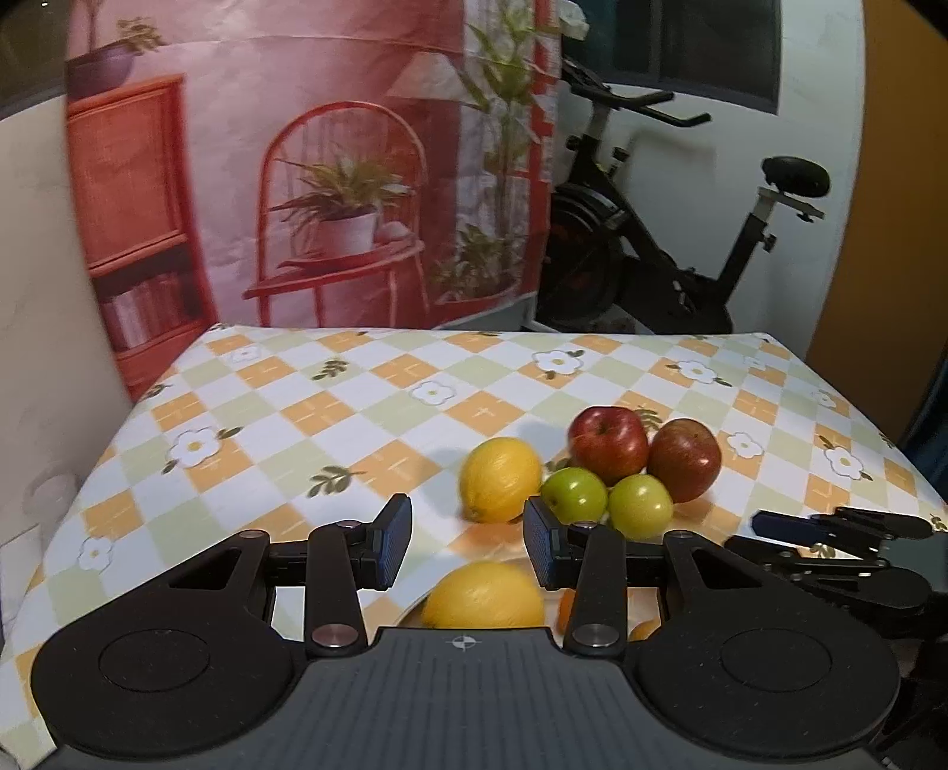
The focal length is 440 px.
[request] Is the lemon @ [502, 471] narrow enough for the jaws at an opening of 100 mm? Reply YES or NO.
[reply] YES
[request] If the lemon @ [502, 471] had to go to where the green apple @ [640, 503] is, what would the move be in the camera's left/right, up/down and forward/back directions?
[reply] 93 mm right / 23 mm down / 9 mm back
